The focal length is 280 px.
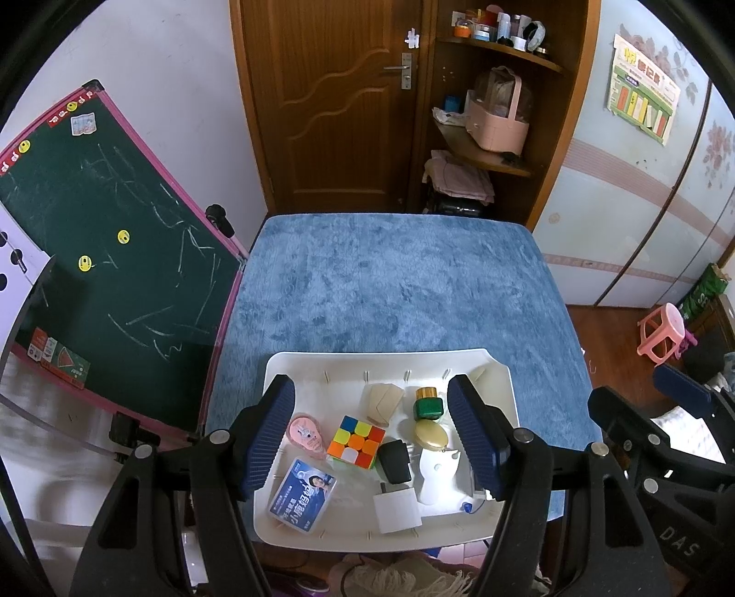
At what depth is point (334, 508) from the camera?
305 mm

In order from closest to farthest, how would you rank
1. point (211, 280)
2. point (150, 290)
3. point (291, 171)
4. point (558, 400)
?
point (558, 400)
point (150, 290)
point (211, 280)
point (291, 171)

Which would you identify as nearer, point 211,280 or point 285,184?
point 211,280

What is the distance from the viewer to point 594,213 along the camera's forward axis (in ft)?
2.646

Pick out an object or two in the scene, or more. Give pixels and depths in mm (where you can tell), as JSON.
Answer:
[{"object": "white cube", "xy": [396, 510], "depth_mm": 281}, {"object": "gold oval case", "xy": [432, 434], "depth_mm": 340}, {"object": "black adapter", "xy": [395, 462], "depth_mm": 324}, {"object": "wooden door", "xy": [336, 101], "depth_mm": 1081}, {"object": "pink tape dispenser", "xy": [306, 434], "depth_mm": 350}, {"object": "white tray", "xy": [276, 368]}]

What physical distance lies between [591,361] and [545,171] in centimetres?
102.9

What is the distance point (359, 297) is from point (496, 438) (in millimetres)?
436

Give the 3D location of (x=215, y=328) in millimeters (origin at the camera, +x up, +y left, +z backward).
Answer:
(-51, 364, -603)

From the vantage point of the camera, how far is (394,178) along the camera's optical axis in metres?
1.442

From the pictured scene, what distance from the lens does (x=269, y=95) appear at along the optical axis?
1.032 m

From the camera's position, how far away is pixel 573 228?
88.9 cm

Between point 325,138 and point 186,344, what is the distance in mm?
1214

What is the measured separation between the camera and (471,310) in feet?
1.602

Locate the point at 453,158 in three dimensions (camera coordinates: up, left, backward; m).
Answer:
(0.712, -0.407, -1.180)

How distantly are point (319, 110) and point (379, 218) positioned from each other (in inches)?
36.82

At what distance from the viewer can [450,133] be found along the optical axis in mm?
921

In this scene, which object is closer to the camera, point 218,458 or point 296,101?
point 218,458

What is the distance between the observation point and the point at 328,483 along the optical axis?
10.90 inches
